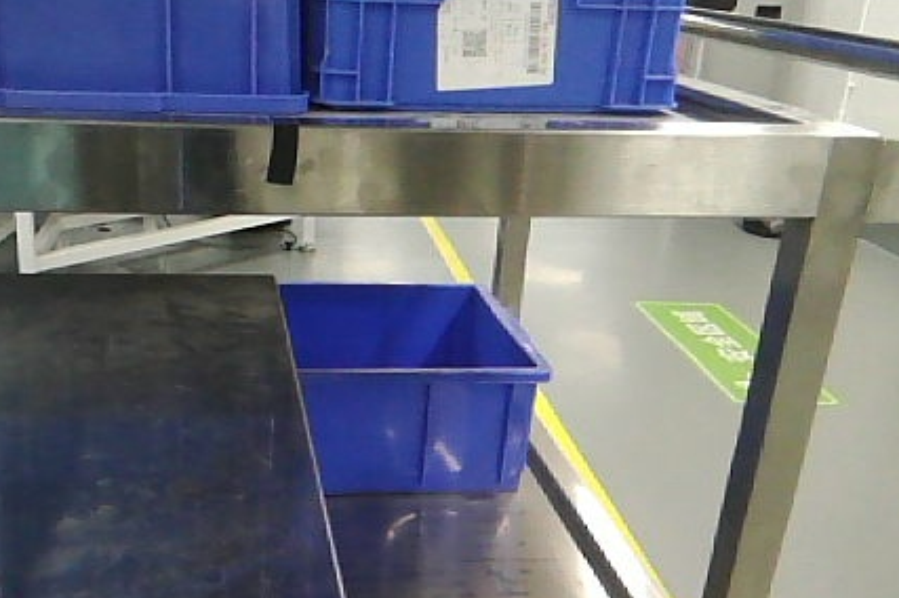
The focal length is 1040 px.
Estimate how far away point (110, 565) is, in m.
0.382
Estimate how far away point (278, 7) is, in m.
0.789
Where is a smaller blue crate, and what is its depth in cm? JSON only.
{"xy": [417, 373], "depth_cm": 116.2}
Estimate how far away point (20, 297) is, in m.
0.660
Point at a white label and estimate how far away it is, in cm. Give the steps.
Location: (497, 36)
Endpoints: (438, 40), (554, 40)
Size in pixels = 554 − 438 = 116 px
Actual size ≈ 9.1 cm
Depth = focal length × actual size / size in pixels = 1040 × 9.1 / 116 = 81.6 cm
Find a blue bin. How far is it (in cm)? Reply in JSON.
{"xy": [28, 20], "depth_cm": 77.3}
